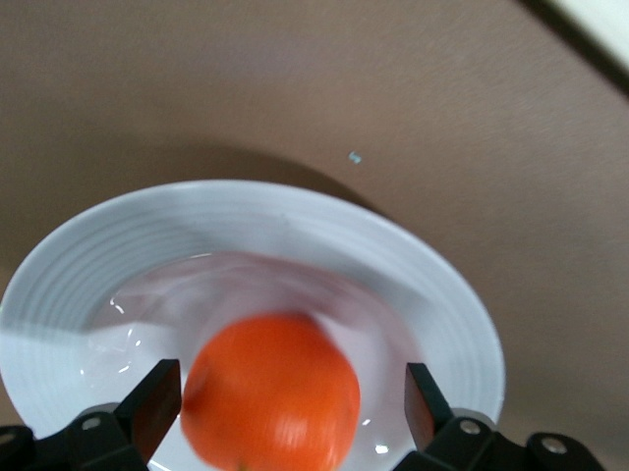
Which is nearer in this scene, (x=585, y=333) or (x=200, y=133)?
(x=200, y=133)

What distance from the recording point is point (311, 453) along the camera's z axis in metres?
0.14

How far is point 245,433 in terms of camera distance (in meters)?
0.13

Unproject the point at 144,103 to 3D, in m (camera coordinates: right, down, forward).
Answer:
(-0.063, -0.050, 0.139)

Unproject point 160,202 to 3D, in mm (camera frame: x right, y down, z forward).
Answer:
(-53, -13, 128)

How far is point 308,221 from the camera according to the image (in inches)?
5.36

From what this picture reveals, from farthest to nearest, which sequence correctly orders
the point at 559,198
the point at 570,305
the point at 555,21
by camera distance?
1. the point at 570,305
2. the point at 559,198
3. the point at 555,21

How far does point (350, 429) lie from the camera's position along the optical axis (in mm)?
152

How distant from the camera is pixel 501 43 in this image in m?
0.13

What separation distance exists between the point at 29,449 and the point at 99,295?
0.230ft

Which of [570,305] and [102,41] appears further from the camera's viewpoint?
[570,305]

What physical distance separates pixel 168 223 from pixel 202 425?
0.07 meters

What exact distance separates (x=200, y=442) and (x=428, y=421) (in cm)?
8.3

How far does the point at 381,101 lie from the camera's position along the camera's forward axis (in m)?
0.14

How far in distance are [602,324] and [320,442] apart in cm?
14.4

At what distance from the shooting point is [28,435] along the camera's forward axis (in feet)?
0.33

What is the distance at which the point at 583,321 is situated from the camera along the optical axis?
17.8cm
